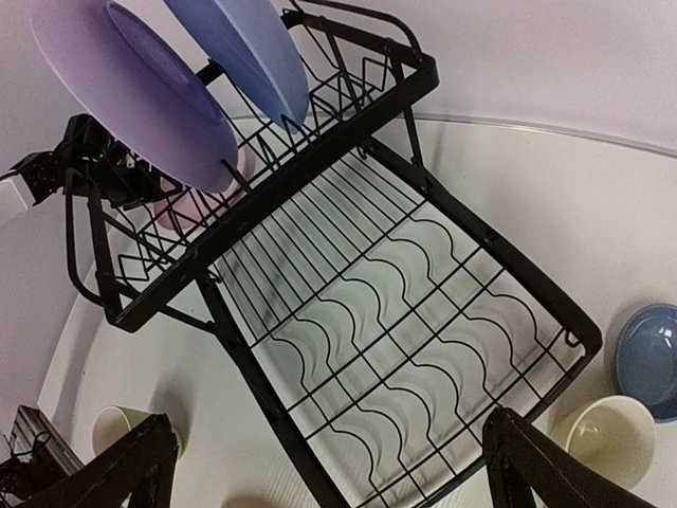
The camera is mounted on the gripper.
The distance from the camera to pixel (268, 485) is 35.1cm.
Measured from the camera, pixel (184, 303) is 50.9cm away.
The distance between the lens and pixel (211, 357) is 45.2cm.
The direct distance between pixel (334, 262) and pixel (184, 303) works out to 24.3cm.
